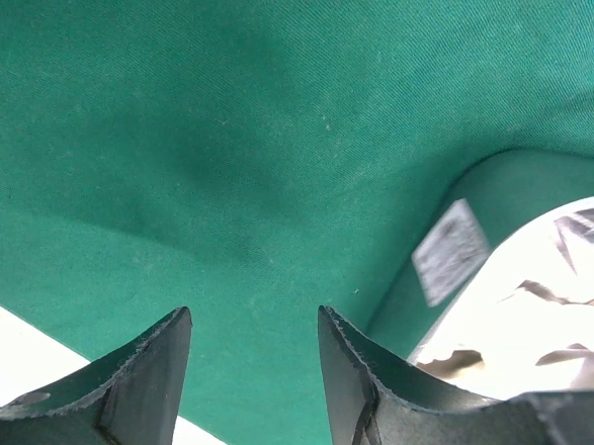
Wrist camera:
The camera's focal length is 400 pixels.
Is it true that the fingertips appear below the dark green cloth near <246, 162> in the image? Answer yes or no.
Yes.
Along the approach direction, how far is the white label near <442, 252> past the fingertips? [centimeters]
2.9
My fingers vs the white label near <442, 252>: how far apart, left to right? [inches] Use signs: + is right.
3.1
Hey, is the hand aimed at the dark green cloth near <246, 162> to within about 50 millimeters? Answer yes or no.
Yes.
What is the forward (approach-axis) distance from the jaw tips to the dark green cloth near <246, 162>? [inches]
1.6
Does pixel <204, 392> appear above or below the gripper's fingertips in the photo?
Below.
